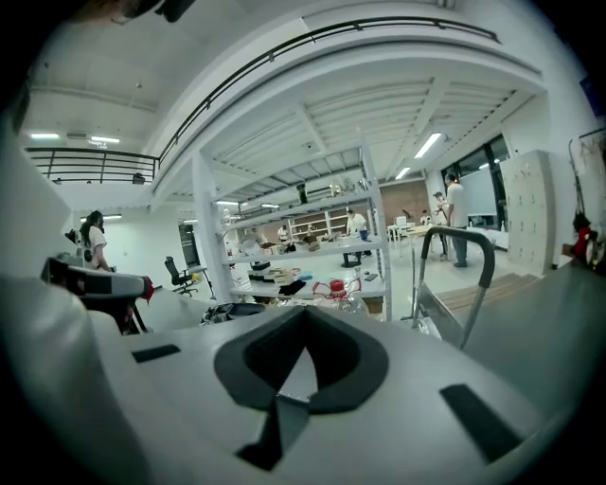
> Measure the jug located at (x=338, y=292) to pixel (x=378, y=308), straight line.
46.7 in
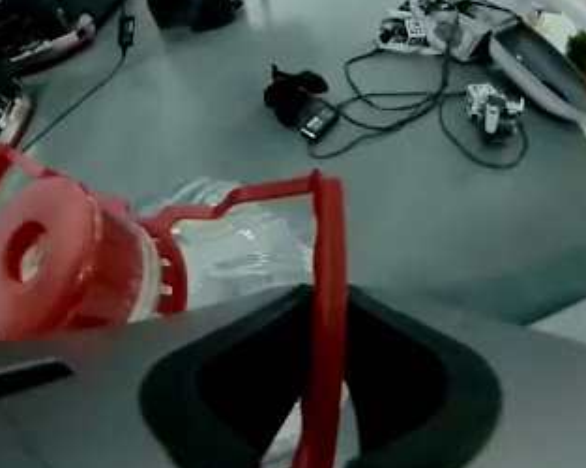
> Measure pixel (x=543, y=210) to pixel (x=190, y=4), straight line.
57.0 in
